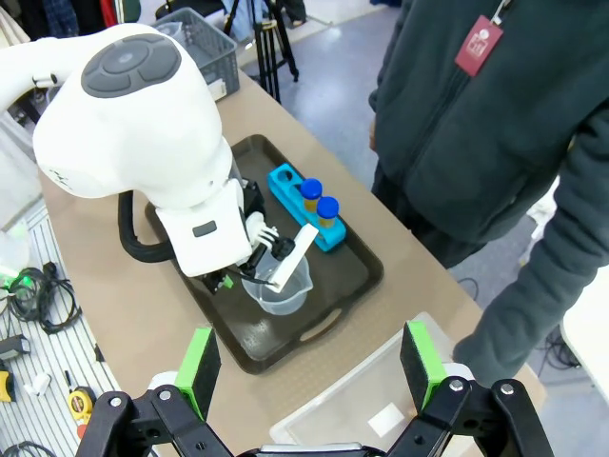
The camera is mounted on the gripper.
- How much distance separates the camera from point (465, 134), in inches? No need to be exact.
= 17
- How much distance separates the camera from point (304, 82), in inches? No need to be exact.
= 80
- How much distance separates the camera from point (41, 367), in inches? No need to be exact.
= 25
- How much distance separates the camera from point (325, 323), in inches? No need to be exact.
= 22
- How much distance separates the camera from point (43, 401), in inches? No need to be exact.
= 24
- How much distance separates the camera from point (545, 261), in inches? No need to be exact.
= 13
